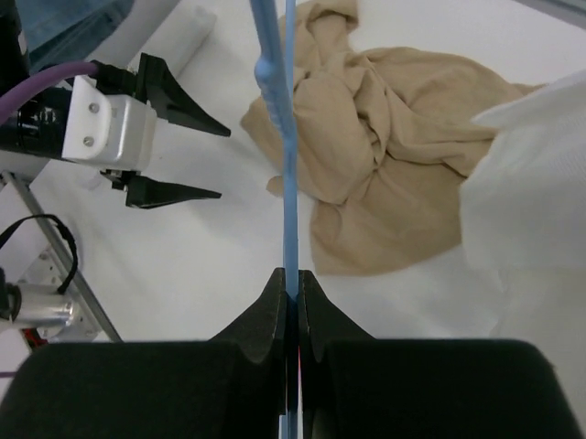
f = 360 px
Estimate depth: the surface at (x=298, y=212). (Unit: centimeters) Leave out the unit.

47.9

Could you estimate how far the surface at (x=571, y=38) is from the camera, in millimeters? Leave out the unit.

414

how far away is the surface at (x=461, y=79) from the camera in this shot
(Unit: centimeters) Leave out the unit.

43.5

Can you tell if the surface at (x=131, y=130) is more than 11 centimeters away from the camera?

Yes.

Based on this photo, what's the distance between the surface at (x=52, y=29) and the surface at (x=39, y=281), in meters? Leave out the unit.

0.425

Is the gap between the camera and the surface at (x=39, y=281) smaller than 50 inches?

Yes.

